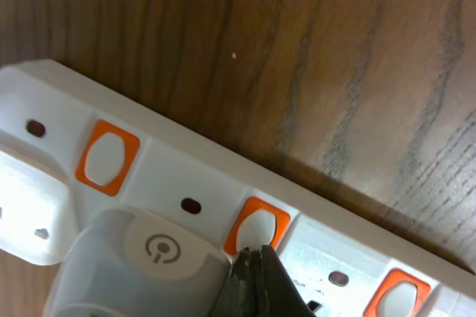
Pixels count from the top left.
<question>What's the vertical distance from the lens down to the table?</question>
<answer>~9.9 cm</answer>
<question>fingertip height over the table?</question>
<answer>~3.2 cm</answer>
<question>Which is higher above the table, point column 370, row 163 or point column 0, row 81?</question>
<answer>Point column 0, row 81</answer>
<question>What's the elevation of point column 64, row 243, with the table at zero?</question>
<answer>~2.9 cm</answer>
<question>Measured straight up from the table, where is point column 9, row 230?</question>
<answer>~3.1 cm</answer>
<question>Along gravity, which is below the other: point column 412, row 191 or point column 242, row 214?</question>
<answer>Point column 412, row 191</answer>
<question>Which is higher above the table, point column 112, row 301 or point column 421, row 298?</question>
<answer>Point column 112, row 301</answer>
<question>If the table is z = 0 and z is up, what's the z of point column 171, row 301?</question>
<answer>~5.5 cm</answer>
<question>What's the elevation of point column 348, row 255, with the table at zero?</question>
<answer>~2.2 cm</answer>
